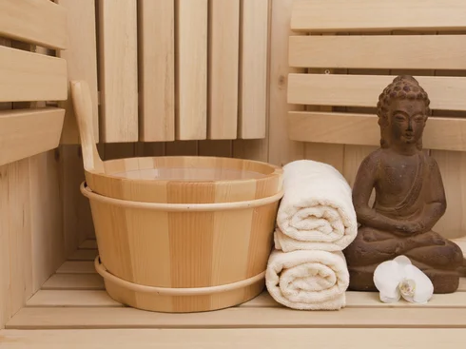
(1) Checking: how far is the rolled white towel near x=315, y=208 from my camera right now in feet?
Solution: 3.7 feet or so.
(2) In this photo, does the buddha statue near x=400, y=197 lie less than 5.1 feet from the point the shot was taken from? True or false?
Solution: True
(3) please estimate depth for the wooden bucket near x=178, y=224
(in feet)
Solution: Its depth is about 3.4 feet.
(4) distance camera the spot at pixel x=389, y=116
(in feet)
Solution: Depth: 3.9 feet.
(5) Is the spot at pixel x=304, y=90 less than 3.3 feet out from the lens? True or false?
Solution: False
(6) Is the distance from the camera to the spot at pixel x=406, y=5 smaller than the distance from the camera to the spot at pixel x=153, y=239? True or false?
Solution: False
